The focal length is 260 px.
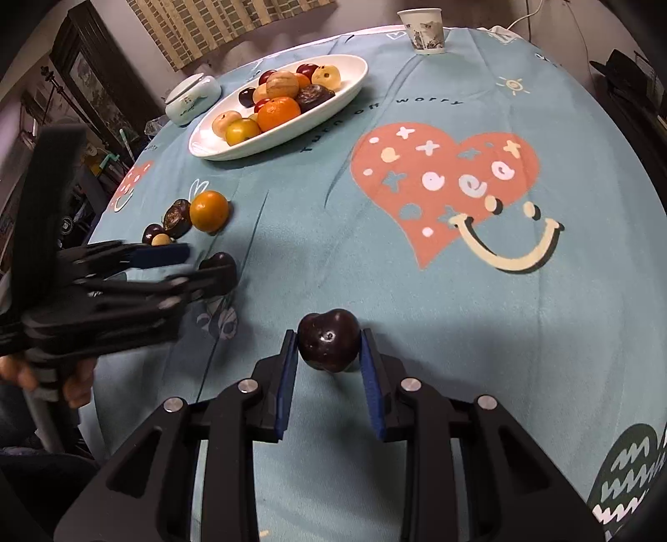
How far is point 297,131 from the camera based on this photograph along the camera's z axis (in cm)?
21.6

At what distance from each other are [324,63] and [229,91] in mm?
256

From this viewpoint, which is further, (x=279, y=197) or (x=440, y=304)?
(x=279, y=197)

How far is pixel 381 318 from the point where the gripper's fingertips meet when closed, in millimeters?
31

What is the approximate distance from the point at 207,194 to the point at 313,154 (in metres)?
0.102

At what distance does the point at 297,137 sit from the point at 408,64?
0.691 ft

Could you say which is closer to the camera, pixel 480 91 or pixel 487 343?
pixel 487 343

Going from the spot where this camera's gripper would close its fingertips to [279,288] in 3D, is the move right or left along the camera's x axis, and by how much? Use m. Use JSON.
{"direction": "left", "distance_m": 0.035}

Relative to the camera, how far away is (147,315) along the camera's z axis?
0.294 feet

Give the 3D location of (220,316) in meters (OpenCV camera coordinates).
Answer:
(-0.081, 0.033, 0.176)

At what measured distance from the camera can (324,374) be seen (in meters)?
0.135

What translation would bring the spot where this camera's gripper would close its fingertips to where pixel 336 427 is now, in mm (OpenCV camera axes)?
(2, 47, -10)

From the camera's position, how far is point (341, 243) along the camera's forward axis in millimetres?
169

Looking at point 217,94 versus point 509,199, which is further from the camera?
point 217,94

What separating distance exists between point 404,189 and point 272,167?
0.130 m

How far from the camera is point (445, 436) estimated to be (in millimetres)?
51

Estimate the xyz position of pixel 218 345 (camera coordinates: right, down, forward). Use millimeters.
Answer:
(-80, 52, 165)

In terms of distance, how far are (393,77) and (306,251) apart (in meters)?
0.264

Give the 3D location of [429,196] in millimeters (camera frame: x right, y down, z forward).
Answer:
(68, -52, 161)

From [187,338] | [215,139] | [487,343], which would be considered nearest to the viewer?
[487,343]

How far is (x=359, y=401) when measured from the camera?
0.122m

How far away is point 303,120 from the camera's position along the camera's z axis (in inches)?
8.01

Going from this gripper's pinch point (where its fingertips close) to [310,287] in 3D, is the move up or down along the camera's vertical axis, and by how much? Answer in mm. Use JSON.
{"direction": "up", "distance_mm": 27}

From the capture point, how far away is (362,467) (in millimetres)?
105

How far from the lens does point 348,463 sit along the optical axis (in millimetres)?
108

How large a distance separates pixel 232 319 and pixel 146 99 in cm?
180.2

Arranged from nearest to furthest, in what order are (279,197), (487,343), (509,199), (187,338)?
1. (487,343)
2. (509,199)
3. (187,338)
4. (279,197)
